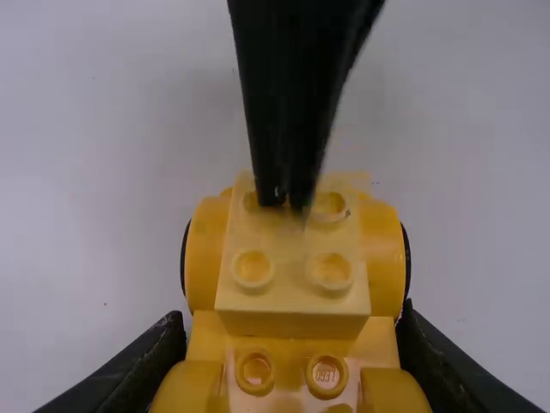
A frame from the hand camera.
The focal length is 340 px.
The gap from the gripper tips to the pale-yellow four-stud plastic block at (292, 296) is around 32 mm.
